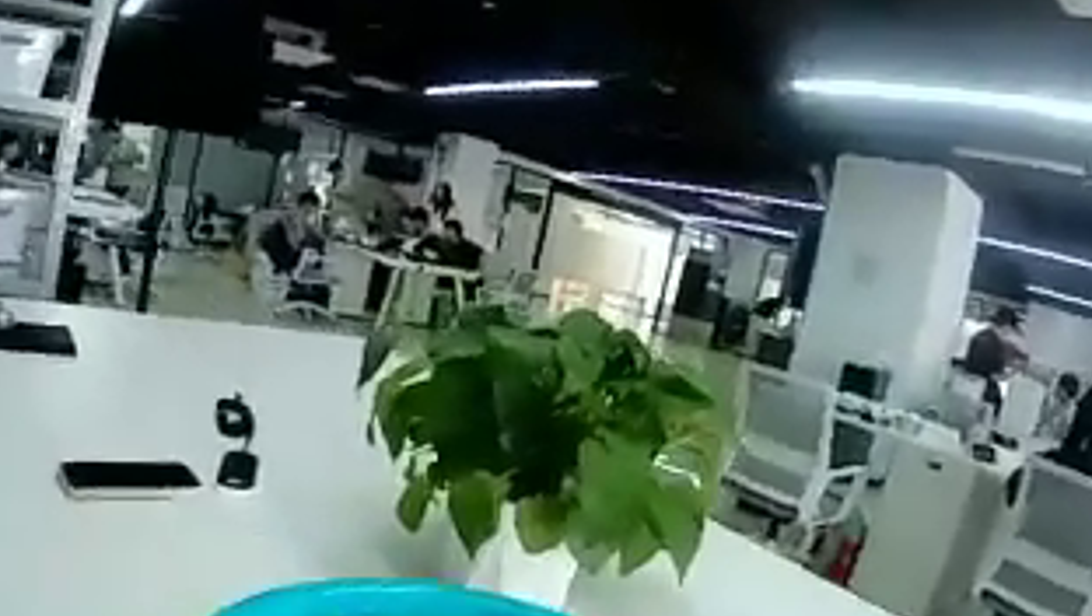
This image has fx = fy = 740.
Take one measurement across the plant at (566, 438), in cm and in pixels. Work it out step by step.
Physical size ≈ 33.2 cm
Opposite edges: (374, 421), (723, 453)
Size in pixels = sqrt((723 - 374)^2 + (453 - 421)^2) = 350 px
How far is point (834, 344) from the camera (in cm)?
504.3
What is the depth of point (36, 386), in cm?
101.7
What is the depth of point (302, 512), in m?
0.839
